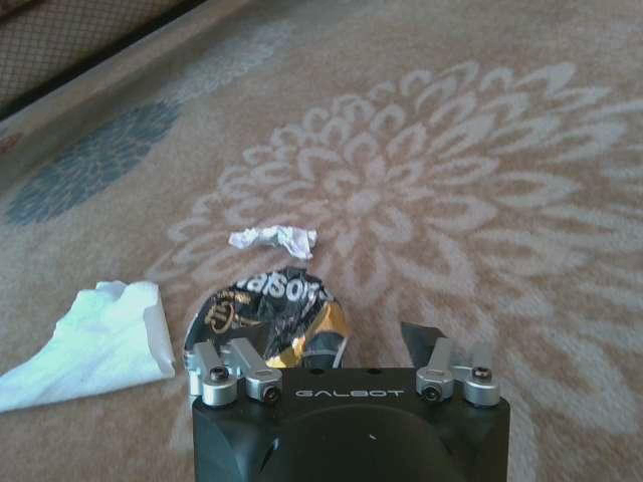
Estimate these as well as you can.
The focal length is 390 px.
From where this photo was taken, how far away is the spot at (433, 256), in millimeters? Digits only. 268
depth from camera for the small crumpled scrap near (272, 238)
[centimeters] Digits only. 33.1
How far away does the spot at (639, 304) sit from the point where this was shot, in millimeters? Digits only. 197
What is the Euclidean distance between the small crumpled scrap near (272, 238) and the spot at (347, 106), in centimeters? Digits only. 22.4
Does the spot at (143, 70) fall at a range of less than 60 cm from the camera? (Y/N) N
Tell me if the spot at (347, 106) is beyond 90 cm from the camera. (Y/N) N
